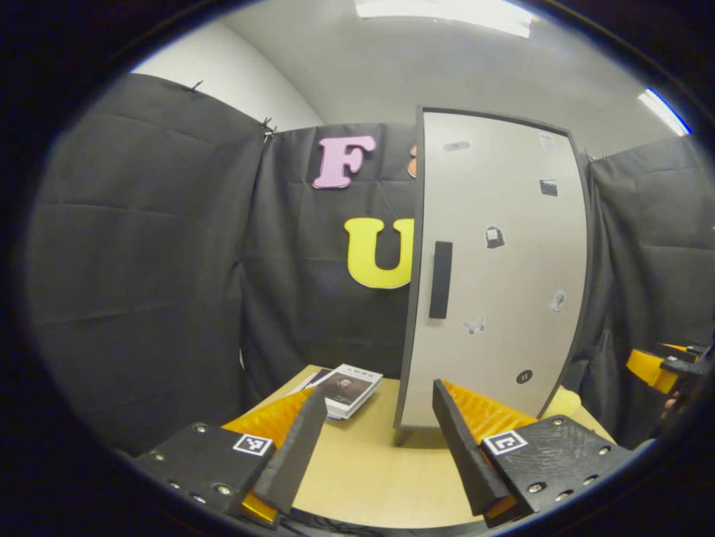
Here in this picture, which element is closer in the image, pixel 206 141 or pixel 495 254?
pixel 495 254

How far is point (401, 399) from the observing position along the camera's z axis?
0.411m

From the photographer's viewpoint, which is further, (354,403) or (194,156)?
(194,156)

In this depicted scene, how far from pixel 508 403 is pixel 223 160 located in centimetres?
135.2

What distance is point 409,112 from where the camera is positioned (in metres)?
1.809

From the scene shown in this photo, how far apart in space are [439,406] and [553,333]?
39.4 cm

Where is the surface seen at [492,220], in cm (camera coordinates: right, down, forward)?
(23.1, -9.6, 35.5)

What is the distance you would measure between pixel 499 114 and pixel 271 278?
0.980m

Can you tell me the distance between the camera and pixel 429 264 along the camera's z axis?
0.385 metres

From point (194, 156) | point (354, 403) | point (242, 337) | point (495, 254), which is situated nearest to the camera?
point (495, 254)

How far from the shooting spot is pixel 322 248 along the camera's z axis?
92.9 centimetres

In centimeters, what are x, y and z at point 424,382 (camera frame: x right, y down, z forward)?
(12.5, 24.7, 39.4)

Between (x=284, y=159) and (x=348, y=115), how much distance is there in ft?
5.348

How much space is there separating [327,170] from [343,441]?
1.115m

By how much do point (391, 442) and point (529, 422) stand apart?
605 millimetres

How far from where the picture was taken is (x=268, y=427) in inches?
3.38

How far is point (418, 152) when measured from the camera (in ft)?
1.264

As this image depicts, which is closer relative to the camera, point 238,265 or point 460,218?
point 460,218

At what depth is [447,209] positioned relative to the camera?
374 millimetres

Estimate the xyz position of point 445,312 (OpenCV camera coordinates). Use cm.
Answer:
(14.0, 7.9, 35.4)

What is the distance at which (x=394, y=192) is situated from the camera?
0.899 metres

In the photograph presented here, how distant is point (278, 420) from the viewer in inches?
3.71

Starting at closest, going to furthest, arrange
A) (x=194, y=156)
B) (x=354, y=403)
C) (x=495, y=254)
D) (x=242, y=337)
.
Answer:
(x=495, y=254) < (x=354, y=403) < (x=194, y=156) < (x=242, y=337)
